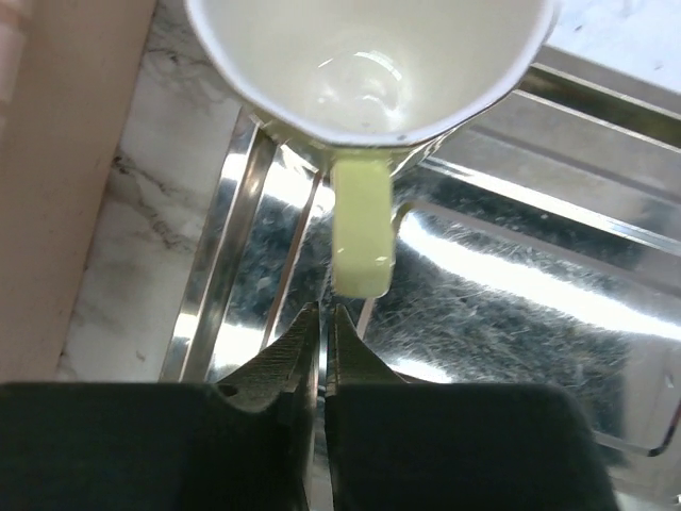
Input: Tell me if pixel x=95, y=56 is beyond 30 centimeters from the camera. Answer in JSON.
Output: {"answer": false}
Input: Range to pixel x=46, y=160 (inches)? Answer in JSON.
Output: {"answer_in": 5.0}
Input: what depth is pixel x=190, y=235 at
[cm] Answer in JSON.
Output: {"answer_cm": 20.5}
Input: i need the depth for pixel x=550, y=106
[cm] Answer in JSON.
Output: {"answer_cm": 20.3}
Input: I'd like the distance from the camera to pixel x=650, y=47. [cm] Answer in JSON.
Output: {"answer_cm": 20.3}
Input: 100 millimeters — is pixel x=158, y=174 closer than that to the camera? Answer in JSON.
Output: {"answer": false}
